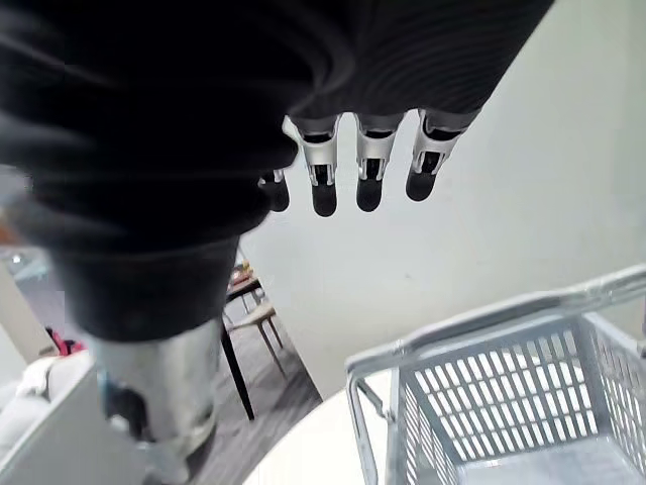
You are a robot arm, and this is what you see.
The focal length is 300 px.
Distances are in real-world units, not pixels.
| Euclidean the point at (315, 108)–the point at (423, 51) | 3.1 centimeters. |
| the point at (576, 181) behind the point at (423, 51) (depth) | 48.8 centimeters. |
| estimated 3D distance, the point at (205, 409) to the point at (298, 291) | 71.4 centimeters. |
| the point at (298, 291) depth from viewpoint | 78.7 centimeters. |
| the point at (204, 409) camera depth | 7.5 centimeters. |
